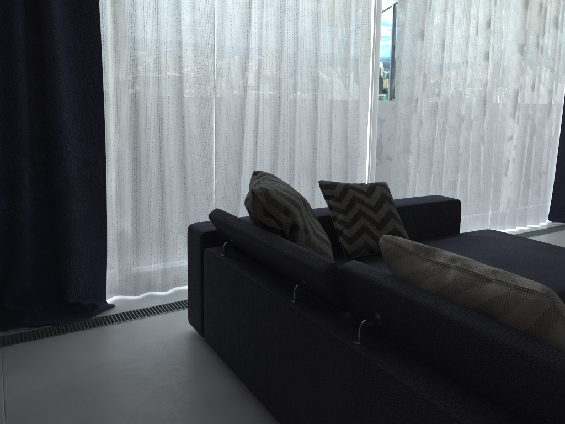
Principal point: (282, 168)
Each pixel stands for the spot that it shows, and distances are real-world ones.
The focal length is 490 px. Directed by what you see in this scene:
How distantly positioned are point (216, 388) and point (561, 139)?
394cm

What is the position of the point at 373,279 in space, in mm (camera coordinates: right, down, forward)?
(230, 278, 1227)

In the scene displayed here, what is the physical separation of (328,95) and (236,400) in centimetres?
193

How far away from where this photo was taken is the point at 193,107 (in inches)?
104

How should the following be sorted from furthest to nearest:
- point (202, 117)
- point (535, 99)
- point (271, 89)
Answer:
point (535, 99), point (271, 89), point (202, 117)

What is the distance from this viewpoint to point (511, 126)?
3940mm

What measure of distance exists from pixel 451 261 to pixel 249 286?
77 cm

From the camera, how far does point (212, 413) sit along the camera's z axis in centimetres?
164

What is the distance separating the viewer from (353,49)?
3.15 metres

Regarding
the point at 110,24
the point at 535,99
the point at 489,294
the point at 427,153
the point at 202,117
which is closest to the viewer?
the point at 489,294

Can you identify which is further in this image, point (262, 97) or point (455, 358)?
point (262, 97)

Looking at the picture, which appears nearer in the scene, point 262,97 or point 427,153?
point 262,97

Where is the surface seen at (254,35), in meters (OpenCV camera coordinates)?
(-0.16, -0.76, 2.79)

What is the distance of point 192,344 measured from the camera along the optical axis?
210cm

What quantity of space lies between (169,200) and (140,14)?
0.97m

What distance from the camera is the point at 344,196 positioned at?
2.34m

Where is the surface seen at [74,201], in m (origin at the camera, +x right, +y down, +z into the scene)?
(-0.98, 0.15, 2.30)

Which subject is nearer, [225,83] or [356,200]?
[356,200]

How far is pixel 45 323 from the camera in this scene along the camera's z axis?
2245 mm

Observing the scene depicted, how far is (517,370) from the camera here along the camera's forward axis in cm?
90

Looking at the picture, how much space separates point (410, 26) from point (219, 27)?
4.63 feet

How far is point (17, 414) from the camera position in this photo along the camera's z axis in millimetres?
1614

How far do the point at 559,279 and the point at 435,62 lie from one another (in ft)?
6.07
